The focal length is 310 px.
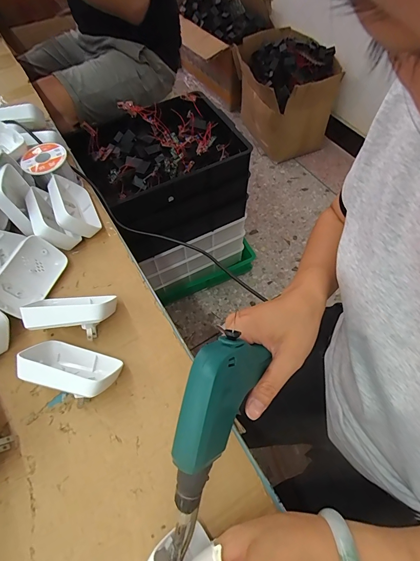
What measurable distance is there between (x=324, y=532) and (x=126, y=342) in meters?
0.25

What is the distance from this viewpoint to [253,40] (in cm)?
154.3

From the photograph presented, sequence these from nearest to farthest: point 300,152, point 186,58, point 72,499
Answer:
point 72,499
point 300,152
point 186,58

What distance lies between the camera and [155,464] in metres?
0.30

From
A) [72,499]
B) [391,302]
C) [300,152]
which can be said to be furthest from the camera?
[300,152]

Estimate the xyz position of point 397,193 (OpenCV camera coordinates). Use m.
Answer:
(0.147, -0.068, 0.246)

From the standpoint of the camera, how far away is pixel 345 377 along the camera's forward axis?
1.207 ft

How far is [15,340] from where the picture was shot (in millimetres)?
376

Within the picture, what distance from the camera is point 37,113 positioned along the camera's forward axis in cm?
54.4

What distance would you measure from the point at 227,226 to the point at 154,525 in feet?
2.90

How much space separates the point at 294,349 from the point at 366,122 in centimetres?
168.7

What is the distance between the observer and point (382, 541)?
0.23m

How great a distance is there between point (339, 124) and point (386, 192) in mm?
1619

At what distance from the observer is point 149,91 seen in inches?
41.84

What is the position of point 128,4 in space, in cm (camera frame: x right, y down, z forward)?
(-20.2, -68.1, 77.9)

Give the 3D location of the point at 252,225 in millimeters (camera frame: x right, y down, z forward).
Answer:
(192, -247, 1412)

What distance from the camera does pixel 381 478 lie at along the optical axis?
37.8 cm

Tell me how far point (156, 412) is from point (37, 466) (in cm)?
12.6

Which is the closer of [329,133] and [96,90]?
[96,90]

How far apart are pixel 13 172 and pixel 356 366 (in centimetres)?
47.2

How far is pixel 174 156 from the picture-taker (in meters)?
0.88

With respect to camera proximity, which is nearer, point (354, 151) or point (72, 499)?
point (72, 499)

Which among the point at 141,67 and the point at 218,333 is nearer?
the point at 141,67
